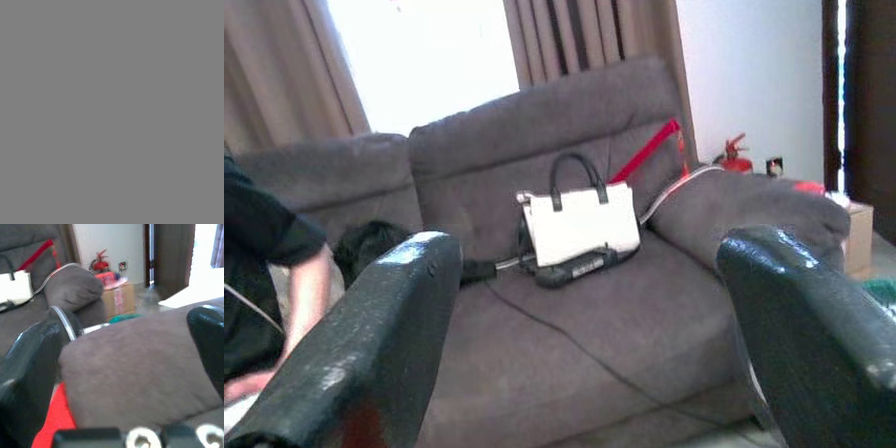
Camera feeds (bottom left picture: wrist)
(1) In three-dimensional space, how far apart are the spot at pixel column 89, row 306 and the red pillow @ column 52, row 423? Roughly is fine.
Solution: 59 cm.
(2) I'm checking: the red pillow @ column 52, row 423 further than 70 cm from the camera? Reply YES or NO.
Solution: NO.
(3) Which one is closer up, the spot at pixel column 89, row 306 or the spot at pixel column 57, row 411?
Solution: The spot at pixel column 57, row 411.
